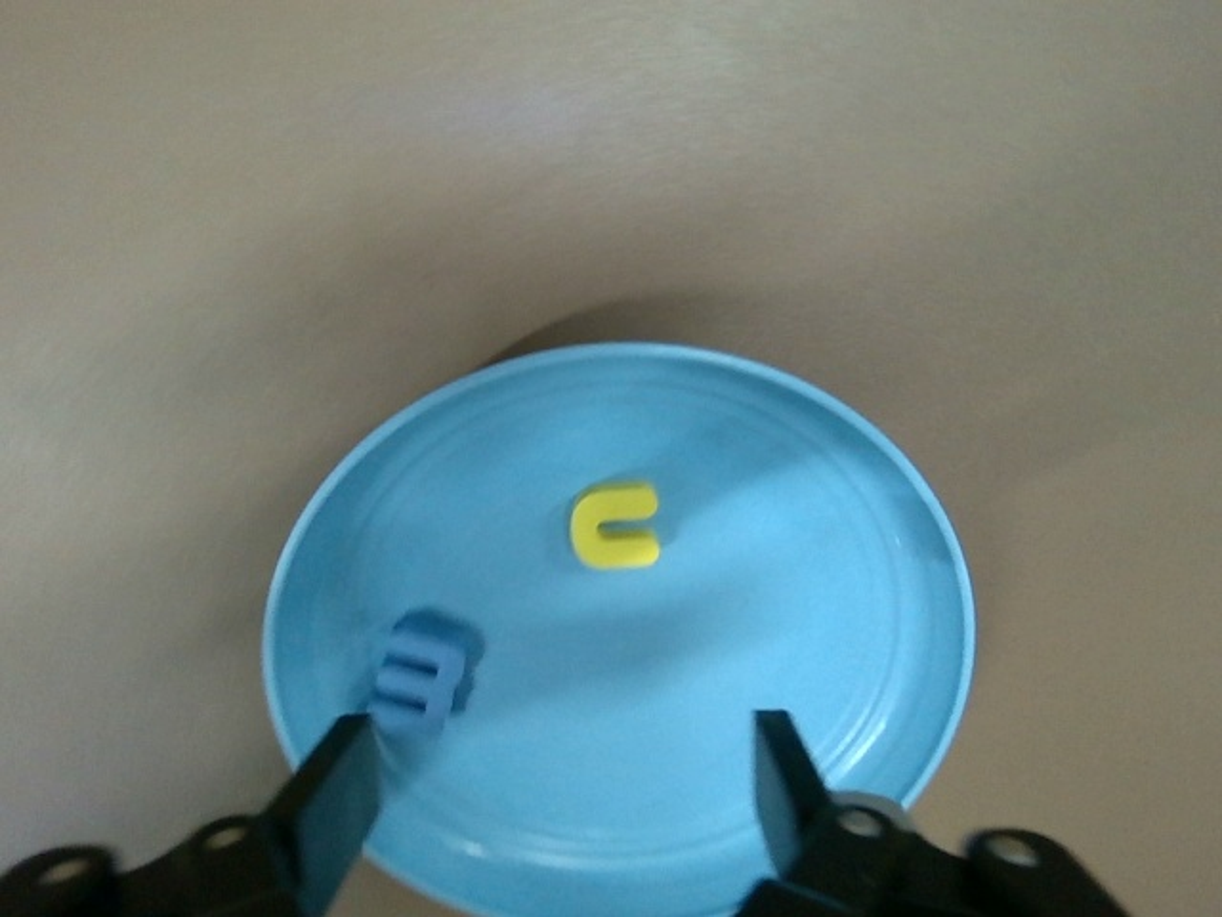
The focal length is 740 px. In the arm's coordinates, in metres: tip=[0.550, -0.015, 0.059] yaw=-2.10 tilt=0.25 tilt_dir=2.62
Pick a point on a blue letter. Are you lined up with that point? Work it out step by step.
Blue letter: pixel (421, 673)
Where the gripper would land: (576, 589)
Offset right in the picture ≈ -0.047 m
Offset up in the picture ≈ -0.024 m
Picture right, in the arm's axes = (cos(yaw), sin(yaw)) = (cos(-2.10), sin(-2.10)) = (-0.505, -0.863)
Picture up, in the arm's axes = (-sin(yaw), cos(yaw)) = (0.863, -0.505)
Move = offset right × picture right + offset up × picture up = -0.047 × (-0.505, -0.863) + (-0.024) × (0.863, -0.505) = (0.003, 0.053) m
Target = tip + move = (0.550, -0.015) + (0.003, 0.053) = (0.553, 0.038) m
Length of the move = √(0.003² + 0.053²) = 0.053 m
Lined up (within 0.02 m)? 0.053 ≥ 0.02, so no
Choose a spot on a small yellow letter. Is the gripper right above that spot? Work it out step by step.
Small yellow letter: pixel (610, 522)
Where the gripper would land: (576, 589)
Offset right in the picture ≈ 0.010 m
Offset up in the picture ≈ 0.023 m
Picture right, in the arm's axes = (cos(yaw), sin(yaw)) = (cos(-2.10), sin(-2.10)) = (-0.505, -0.863)
Picture up, in the arm's axes = (-sin(yaw), cos(yaw)) = (0.863, -0.505)
Move = offset right × picture right + offset up × picture up = 0.010 × (-0.505, -0.863) + 0.023 × (0.863, -0.505) = (0.015, -0.020) m
Target = tip + move = (0.550, -0.015) + (0.015, -0.020) = (0.565, -0.035) m
Length of the move = √(0.015² + (-0.020)²) = 0.025 m
Lined up (within 0.02 m)? 0.025 ≥ 0.02, so no
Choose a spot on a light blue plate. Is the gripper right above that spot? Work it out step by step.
Light blue plate: pixel (802, 574)
Where the gripper would land: (576, 589)
Offset right in the picture ≈ 0.067 m
Offset up in the picture ≈ 0.004 m
Picture right, in the arm's axes = (cos(yaw), sin(yaw)) = (cos(-2.10), sin(-2.10)) = (-0.505, -0.863)
Picture up, in the arm's axes = (-sin(yaw), cos(yaw)) = (0.863, -0.505)
Move = offset right × picture right + offset up × picture up = 0.067 × (-0.505, -0.863) + 0.004 × (0.863, -0.505) = (-0.030, -0.060) m
Target = tip + move = (0.550, -0.015) + (-0.030, -0.060) = (0.520, -0.075) m
Length of the move = √((-0.030)² + (-0.060)²) = 0.067 m
Lined up (within 0.02 m)? 0.067 ≥ 0.02, so no
